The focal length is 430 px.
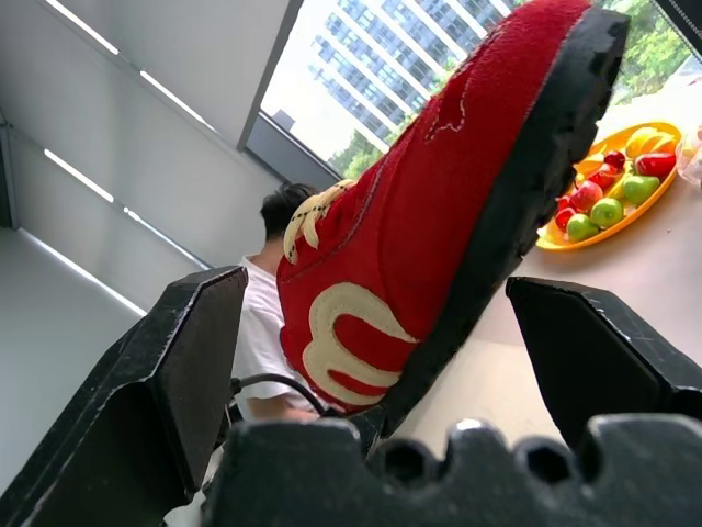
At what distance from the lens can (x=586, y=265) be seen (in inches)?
18.28

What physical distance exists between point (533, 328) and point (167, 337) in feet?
0.241

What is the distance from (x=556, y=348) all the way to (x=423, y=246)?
0.033 meters

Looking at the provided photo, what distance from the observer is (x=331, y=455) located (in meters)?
0.047

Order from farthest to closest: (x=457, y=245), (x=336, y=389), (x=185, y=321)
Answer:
(x=336, y=389) > (x=457, y=245) > (x=185, y=321)

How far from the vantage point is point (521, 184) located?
83 millimetres

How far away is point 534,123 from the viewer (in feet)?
0.266

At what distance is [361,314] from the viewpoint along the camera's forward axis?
0.376ft

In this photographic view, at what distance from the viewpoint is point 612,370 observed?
0.068m

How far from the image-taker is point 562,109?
80 millimetres

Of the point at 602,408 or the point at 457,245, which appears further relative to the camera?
the point at 457,245

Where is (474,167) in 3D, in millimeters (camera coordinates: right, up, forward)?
(26, 19, 87)

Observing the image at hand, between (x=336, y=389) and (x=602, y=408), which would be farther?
(x=336, y=389)

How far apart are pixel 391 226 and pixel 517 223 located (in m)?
0.027

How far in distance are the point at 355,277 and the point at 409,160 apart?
33 mm

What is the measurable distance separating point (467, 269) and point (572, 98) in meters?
0.038

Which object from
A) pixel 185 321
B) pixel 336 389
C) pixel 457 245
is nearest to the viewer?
pixel 185 321

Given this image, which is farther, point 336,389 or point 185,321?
point 336,389

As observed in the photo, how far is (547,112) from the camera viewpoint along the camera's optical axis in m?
0.080

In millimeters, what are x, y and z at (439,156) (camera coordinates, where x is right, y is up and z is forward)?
(20, 22, 91)

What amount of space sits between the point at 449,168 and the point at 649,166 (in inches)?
19.16

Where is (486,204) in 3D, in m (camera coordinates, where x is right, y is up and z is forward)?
(0.028, 0.012, 0.087)

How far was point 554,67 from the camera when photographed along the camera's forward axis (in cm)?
8.0
